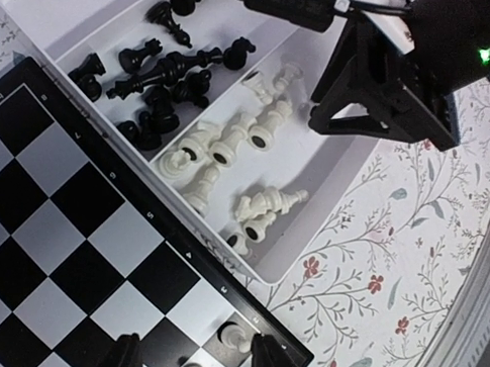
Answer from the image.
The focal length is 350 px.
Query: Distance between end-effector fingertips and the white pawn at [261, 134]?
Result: The distance separating the white pawn at [261, 134] from the fingertips is 15.7 cm.
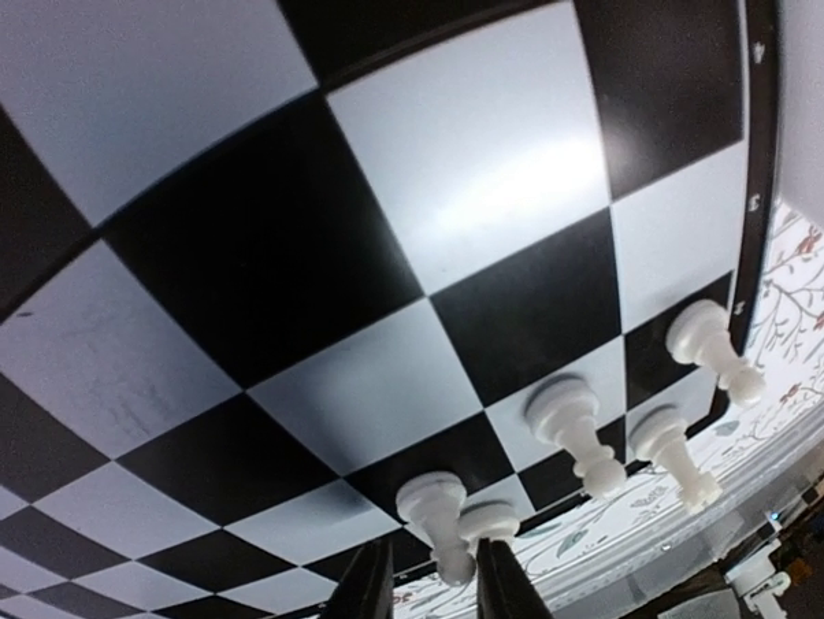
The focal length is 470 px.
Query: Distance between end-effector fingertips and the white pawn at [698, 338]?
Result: The distance separating the white pawn at [698, 338] from the fingertips is 7.4 cm.
